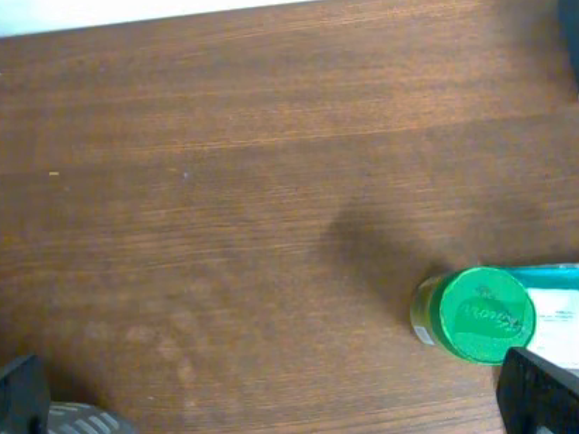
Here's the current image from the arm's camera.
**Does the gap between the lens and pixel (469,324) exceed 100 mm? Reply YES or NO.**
YES

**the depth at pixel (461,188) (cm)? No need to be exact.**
The camera is 42 cm from pixel (461,188).

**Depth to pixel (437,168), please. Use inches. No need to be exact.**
Approximately 17 in.

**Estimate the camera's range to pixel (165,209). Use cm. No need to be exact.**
About 42 cm from the camera.

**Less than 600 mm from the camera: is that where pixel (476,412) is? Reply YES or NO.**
YES

